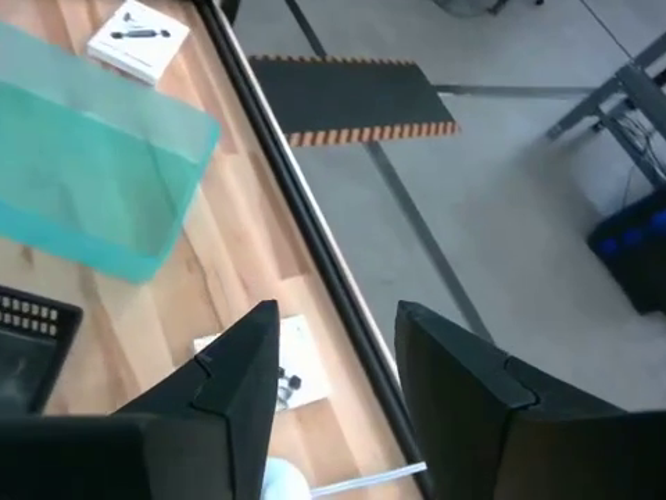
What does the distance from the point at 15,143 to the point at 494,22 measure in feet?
12.433

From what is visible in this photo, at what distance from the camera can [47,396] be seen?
0.316 meters

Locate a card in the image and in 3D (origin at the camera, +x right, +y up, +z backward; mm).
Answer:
(294, 364), at (-37, -110, -432)

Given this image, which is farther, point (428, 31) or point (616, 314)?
point (428, 31)

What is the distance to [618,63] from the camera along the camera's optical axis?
13.584 feet

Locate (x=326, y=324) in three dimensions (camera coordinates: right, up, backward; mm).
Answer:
(-8, -80, -490)

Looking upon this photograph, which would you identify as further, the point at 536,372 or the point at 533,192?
the point at 533,192

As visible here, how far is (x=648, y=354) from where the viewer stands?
227.4cm

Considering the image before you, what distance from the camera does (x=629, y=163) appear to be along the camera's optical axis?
3.157 m

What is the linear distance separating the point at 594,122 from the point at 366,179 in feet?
6.699

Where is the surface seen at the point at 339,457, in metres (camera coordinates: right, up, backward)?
(0.005, -0.195, -0.425)

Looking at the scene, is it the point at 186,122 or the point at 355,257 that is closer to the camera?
the point at 186,122

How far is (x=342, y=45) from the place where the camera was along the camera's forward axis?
2.443 metres

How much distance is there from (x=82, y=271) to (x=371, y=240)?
1.468m

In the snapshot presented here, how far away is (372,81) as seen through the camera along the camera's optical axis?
237.5 centimetres

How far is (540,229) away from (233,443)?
8.423 feet

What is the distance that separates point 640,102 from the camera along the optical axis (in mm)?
2450

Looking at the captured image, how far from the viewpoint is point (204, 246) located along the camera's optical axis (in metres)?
0.466
